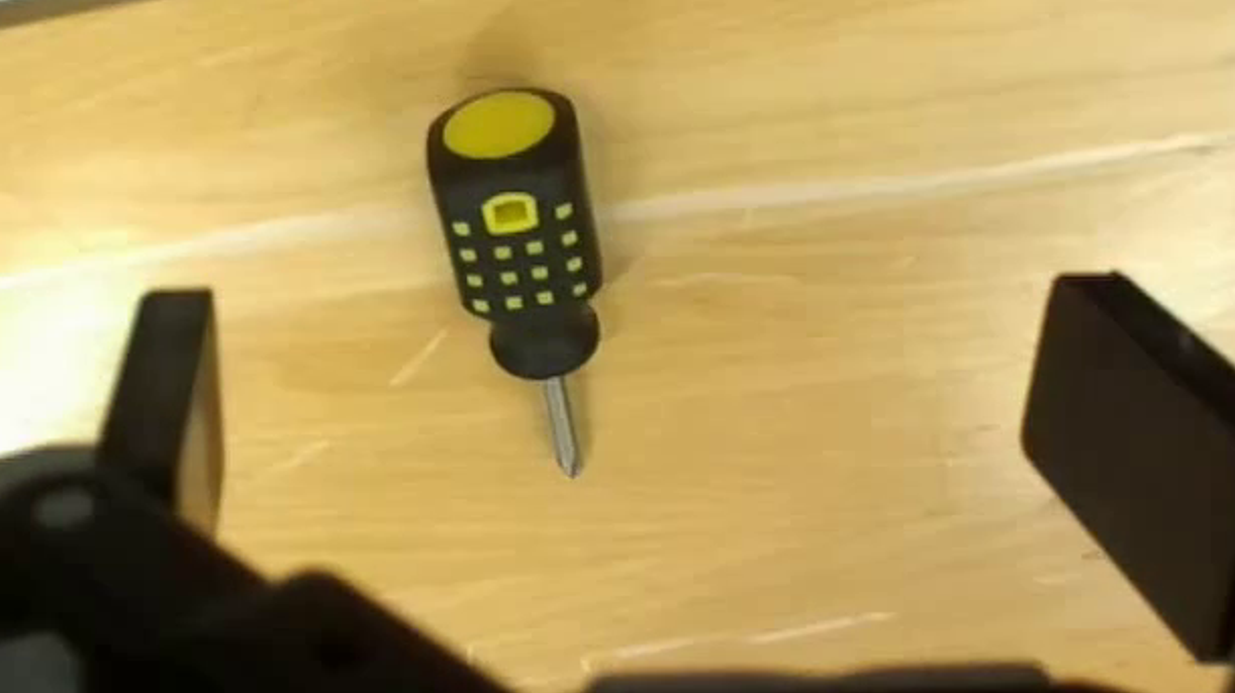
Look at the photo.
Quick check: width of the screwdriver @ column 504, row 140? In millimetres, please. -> Approx. 33mm.
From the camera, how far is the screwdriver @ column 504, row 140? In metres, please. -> Approx. 0.330m.
